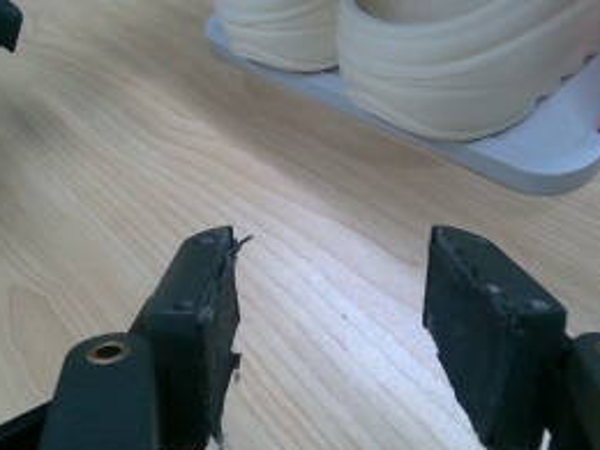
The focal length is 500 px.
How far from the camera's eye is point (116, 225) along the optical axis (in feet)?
0.821

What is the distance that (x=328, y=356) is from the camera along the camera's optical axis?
0.596ft

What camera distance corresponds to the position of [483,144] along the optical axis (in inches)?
8.02

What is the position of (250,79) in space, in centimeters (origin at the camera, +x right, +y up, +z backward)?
(-2.8, 8.3, -28.9)

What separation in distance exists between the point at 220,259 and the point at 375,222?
12.8cm

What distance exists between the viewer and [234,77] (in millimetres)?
296

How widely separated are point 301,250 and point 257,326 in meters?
0.037

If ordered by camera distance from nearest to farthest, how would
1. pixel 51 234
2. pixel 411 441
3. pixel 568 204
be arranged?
pixel 411 441 < pixel 568 204 < pixel 51 234

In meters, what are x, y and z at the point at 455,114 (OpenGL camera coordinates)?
(0.058, 0.041, -0.190)

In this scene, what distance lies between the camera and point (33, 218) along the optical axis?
0.270m

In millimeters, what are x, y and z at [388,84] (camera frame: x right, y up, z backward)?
(33, 52, -189)

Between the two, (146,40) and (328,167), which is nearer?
(328,167)

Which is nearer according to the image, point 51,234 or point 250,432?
point 250,432

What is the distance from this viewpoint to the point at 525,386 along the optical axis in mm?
74

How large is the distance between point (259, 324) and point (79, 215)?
0.417ft

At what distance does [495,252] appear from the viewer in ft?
0.298

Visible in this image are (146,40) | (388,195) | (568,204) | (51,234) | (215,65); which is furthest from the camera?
(146,40)

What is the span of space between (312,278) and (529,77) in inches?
4.39

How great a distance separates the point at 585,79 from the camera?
0.693ft

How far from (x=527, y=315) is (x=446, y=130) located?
0.136m

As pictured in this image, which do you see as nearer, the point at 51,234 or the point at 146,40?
the point at 51,234

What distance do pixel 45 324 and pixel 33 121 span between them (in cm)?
16.3

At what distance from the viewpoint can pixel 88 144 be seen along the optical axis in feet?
0.971
